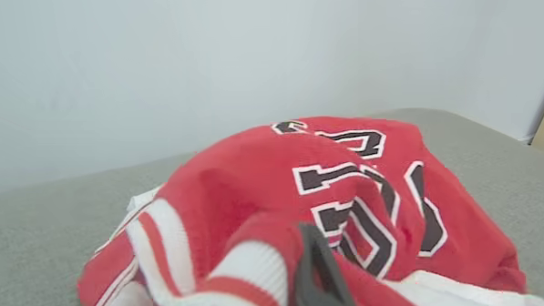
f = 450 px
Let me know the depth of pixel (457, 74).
roughly 37.3in
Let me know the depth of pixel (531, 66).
roughly 44.7in
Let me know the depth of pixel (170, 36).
roughly 21.3in
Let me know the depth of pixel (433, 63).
roughly 34.6in
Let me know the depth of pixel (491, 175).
roughly 18.8in
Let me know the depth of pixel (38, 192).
roughly 13.7in
